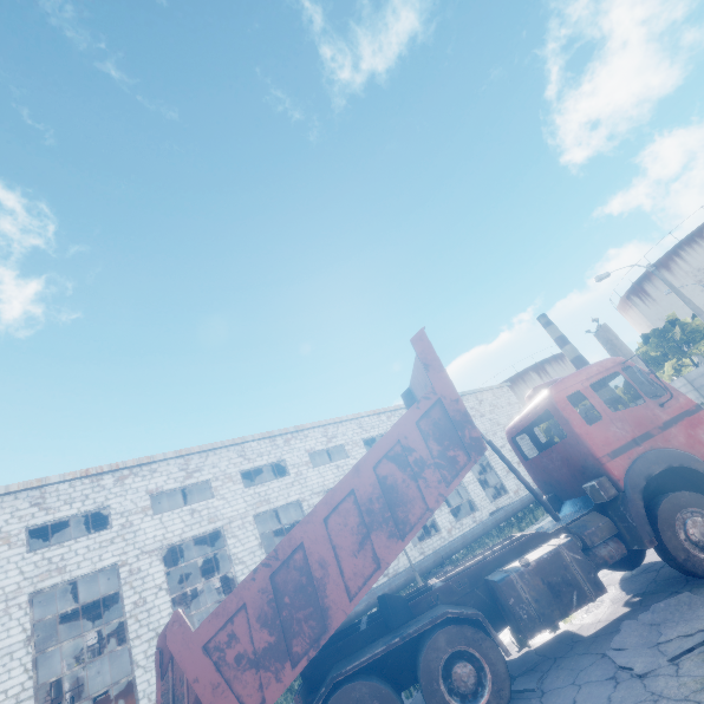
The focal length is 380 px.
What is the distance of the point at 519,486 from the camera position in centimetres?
3189

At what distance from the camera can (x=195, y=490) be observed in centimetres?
2426

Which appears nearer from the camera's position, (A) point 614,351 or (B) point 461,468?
(B) point 461,468

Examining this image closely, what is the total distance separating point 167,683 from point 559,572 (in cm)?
594

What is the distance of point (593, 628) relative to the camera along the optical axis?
20.5 ft

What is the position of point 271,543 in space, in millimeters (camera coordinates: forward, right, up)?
(35953, -7732, -18660)

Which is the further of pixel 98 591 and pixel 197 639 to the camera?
pixel 98 591

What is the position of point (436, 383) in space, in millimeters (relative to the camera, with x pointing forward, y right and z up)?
(7097, 1601, -638)

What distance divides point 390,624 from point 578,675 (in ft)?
8.88

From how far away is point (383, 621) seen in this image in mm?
6057

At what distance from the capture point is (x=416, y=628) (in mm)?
5430

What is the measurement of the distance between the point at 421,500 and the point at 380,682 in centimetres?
254

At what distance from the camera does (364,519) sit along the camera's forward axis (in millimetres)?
6047

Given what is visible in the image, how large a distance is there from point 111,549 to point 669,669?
19.1m

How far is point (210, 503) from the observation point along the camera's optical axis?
63.4 ft

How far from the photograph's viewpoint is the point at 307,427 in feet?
81.6

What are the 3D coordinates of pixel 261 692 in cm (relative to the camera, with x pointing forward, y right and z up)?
(511, -124, -472)

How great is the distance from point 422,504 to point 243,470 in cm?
1740

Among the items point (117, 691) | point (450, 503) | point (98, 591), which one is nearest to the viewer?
point (117, 691)

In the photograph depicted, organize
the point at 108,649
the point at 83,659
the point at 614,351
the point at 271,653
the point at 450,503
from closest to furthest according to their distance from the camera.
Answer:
the point at 271,653, the point at 614,351, the point at 108,649, the point at 450,503, the point at 83,659

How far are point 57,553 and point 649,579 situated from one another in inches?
784

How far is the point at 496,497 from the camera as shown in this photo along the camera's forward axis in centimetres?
3263

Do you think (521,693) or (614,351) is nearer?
(521,693)
